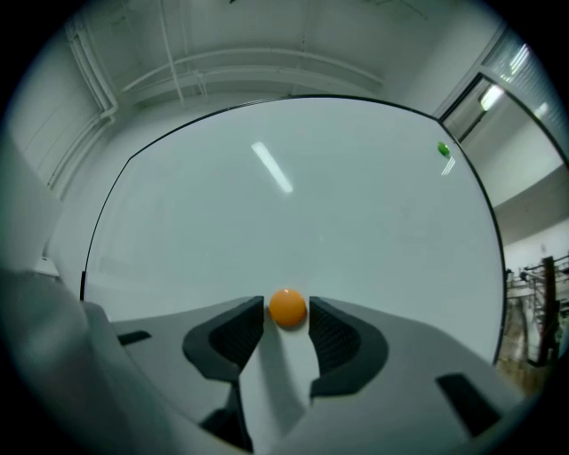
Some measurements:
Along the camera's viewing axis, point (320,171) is 14.6 centimetres out.
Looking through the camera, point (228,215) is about 14.3 centimetres away.
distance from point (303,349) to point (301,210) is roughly 12.6 centimetres
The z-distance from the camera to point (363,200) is 12.6 centimetres.
